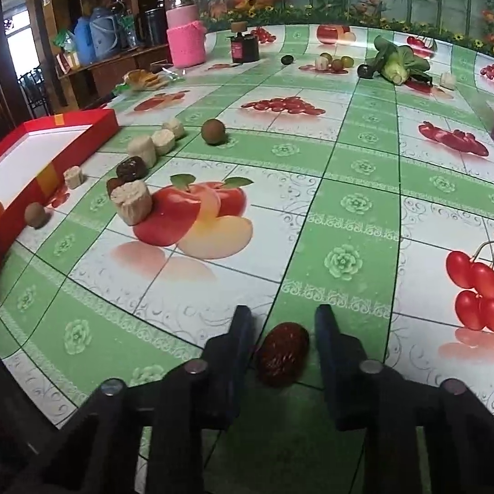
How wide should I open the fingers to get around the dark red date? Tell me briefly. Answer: The dark red date is roughly 2.1 centimetres across.
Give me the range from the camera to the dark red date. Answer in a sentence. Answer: As far as I can tell, the dark red date is 11.0 centimetres from the camera.
